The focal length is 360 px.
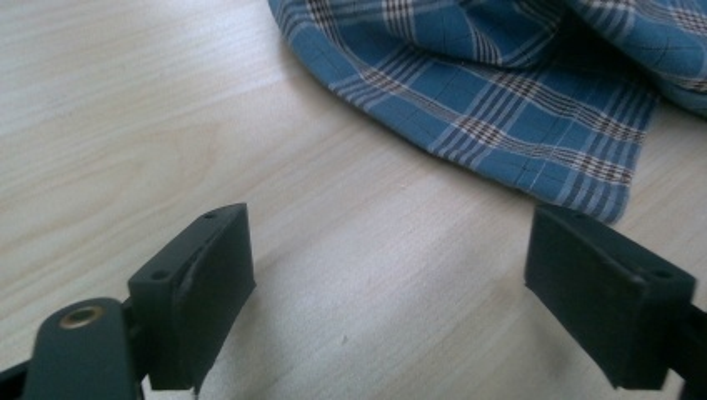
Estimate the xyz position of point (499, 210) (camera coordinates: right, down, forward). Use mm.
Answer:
(50, 4, 123)

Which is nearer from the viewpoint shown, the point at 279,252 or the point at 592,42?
the point at 279,252

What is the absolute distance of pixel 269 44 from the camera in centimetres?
16.7

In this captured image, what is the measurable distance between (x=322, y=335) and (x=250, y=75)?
0.113 m

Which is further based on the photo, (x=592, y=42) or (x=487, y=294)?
(x=592, y=42)

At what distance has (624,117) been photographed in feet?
0.475

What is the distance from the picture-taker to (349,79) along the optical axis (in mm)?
147

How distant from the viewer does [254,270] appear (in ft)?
0.360

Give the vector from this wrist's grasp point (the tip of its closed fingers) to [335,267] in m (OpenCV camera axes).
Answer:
(-0.016, 0.014, -0.002)

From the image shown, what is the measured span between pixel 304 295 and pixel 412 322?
3.2cm

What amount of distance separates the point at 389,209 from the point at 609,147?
89 millimetres

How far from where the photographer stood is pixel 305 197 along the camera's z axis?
12.4 centimetres

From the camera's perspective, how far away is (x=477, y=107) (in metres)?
0.145

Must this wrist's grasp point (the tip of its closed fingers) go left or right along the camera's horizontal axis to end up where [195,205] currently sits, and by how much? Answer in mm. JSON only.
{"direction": "left", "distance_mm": 63}

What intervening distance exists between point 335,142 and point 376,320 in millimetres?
67

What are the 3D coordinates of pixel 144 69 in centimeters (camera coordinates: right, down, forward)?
(-9.0, -5.7, 15.6)

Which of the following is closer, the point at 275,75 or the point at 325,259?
the point at 325,259

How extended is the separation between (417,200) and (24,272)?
12.4 centimetres

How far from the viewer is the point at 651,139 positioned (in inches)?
5.68

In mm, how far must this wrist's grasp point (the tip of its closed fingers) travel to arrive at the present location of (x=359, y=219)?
11

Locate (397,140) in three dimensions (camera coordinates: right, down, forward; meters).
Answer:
(0.018, -0.022, 0.138)

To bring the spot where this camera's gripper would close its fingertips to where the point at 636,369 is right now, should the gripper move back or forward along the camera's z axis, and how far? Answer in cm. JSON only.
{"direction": "back", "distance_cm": 5.2}

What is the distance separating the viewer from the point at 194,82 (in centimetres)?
15.2

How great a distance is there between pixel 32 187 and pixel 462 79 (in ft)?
0.545

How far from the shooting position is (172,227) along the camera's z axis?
0.117 m
